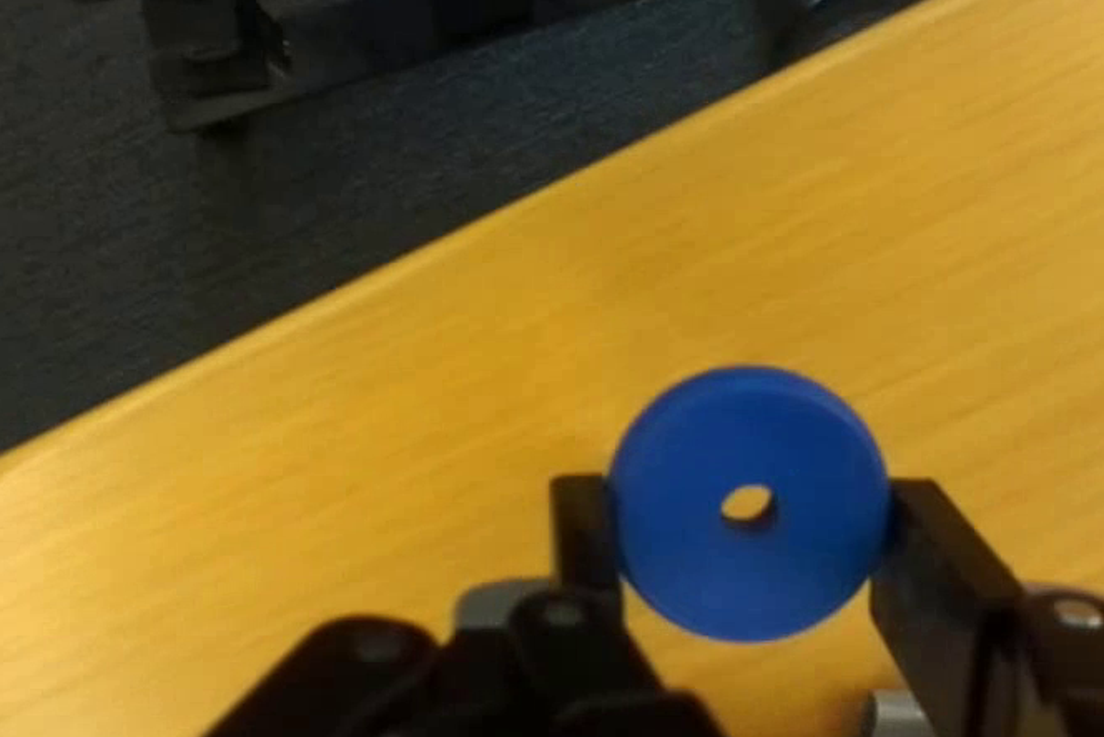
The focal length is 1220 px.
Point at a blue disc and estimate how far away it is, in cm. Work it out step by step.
Position in the image: (755, 586)
Opposite edges: (739, 367), (767, 640)
Apparent span = sqrt((767 - 739)^2 + (640 - 367)^2) = 274 px
True span: about 3.7 cm
Distance = focal length * true span / apparent span = 1220 * 3.7 / 274 = 16.5 cm
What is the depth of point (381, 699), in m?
0.110
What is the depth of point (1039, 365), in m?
0.211
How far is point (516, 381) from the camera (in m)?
0.207
